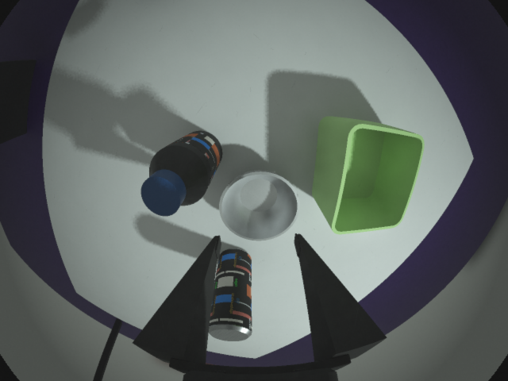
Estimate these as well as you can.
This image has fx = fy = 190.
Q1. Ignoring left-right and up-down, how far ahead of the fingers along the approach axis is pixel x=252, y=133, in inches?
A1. 3.5

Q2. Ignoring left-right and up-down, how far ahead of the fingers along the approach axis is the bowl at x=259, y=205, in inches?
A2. 3.2

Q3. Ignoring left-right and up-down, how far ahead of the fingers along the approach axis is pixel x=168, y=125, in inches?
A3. 3.4

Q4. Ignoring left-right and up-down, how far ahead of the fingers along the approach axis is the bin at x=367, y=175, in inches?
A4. 3.4

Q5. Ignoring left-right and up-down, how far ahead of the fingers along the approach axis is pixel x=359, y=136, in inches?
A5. 3.4

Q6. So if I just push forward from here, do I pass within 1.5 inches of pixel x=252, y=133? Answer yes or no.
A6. No.

